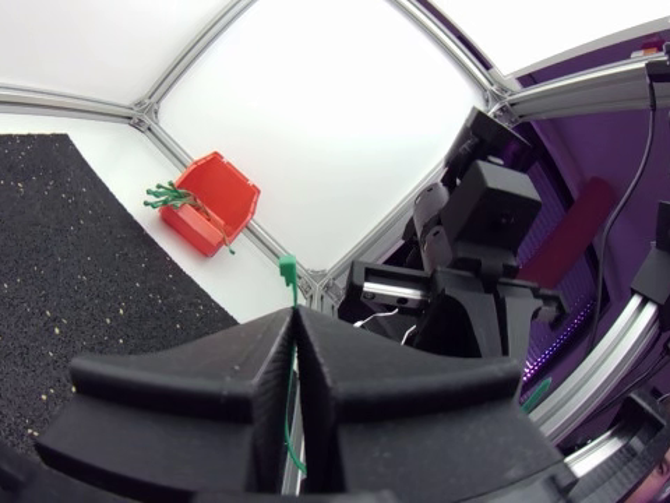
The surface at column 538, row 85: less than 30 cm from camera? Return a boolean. false
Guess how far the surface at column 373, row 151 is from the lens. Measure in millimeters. 788
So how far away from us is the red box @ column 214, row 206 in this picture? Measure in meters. 0.69
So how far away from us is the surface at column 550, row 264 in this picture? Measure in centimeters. 214
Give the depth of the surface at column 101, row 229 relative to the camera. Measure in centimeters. 34
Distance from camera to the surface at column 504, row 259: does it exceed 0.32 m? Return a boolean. false
